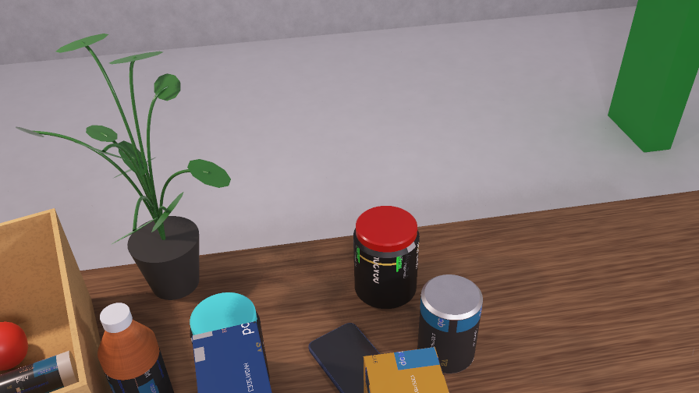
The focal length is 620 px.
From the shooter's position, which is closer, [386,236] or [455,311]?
[455,311]

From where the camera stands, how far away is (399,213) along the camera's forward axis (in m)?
0.854

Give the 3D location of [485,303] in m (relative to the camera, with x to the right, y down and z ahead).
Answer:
(0.193, 0.152, 0.885)

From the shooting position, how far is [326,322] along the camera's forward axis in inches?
34.04

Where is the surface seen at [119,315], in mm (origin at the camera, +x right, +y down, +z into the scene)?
(-239, 124, 651)

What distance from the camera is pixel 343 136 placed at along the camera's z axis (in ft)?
7.743

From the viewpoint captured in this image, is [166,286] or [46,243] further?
[166,286]

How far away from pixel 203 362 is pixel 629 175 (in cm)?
190.0

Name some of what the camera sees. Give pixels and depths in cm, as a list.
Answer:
- bottle [131, 354]: 66.2 cm
- jar [385, 256]: 81.4 cm
- can [450, 320]: 72.7 cm

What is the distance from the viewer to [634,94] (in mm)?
2231

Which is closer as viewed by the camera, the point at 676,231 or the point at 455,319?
the point at 455,319

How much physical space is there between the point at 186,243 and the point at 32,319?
0.243 m

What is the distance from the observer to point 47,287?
33.86 inches

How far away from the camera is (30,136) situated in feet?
7.908

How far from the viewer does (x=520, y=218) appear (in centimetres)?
102.9

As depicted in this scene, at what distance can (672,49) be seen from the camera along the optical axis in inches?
78.57

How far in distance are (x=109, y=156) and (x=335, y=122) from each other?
2.795ft

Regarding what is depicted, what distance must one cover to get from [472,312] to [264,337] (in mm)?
290
